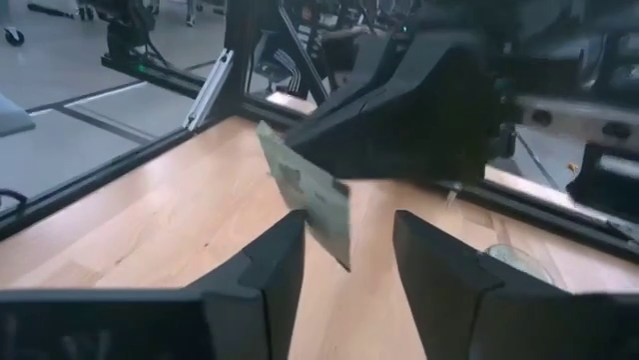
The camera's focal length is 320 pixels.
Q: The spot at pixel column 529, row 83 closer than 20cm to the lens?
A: Yes.
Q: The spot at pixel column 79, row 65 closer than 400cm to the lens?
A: Yes.
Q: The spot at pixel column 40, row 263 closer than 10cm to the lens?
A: No.
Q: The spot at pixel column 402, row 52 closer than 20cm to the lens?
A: Yes.
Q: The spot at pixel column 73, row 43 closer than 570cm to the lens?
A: Yes.
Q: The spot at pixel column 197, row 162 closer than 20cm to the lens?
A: No.
